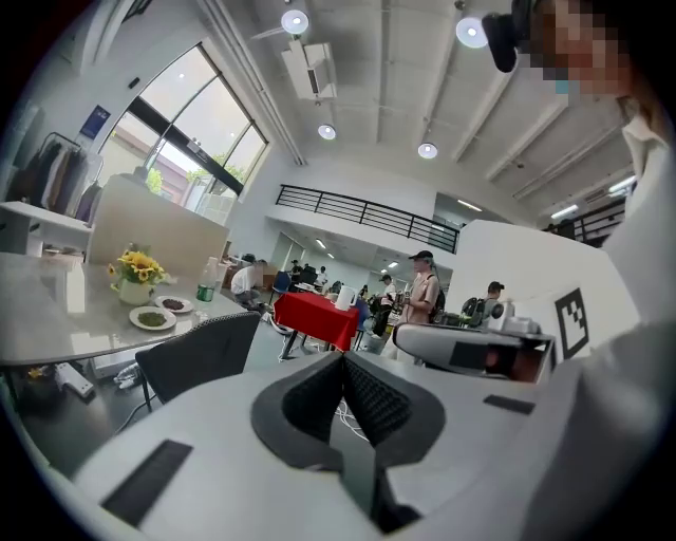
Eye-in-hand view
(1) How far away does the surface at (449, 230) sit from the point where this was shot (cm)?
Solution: about 442.9 centimetres
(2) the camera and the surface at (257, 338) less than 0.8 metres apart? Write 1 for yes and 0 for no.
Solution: 0
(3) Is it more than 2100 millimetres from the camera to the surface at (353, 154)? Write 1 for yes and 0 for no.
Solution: 1
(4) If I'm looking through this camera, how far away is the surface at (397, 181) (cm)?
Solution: about 463.2 centimetres
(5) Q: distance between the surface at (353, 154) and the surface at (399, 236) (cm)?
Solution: about 336.9 centimetres
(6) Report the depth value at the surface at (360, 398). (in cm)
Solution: about 8.0 centimetres
